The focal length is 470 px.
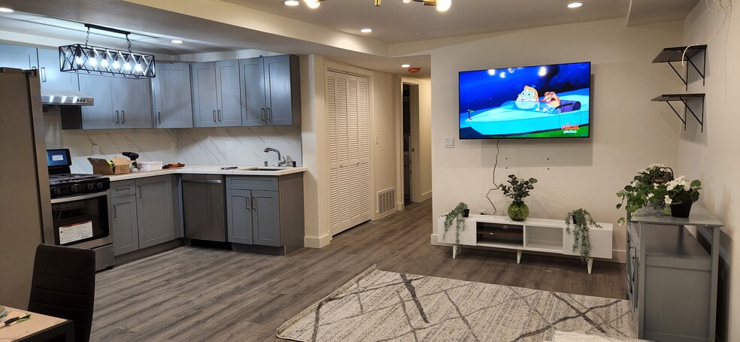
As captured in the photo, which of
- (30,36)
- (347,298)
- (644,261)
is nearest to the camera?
(644,261)

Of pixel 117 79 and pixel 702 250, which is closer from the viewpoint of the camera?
pixel 702 250

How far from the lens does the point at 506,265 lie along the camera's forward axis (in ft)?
15.0

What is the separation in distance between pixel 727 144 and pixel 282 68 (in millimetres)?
4026

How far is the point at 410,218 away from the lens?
6.92 m

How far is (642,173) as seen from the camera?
337 cm

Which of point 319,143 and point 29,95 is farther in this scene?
point 319,143

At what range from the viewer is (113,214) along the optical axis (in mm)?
4754

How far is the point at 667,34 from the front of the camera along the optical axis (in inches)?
166

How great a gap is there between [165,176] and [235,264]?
4.66ft

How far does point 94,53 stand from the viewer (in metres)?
4.16

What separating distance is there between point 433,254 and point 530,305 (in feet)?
5.20

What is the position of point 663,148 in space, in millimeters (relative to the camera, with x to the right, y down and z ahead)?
(2670, -205, 4289)

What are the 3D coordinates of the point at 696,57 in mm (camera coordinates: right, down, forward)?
(2384, -828, 3441)

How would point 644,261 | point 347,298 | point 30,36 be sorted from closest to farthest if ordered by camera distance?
point 644,261, point 347,298, point 30,36

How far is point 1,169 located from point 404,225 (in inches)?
179

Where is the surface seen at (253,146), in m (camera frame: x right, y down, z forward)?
(-1.44, -0.30, 5.86)

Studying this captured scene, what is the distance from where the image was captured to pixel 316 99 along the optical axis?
5.32m

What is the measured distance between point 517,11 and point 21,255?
4.12 metres

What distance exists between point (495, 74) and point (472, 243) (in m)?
1.70

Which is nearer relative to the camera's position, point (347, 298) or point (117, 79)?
point (347, 298)

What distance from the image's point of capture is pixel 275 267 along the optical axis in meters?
4.68

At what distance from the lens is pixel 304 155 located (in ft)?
17.8
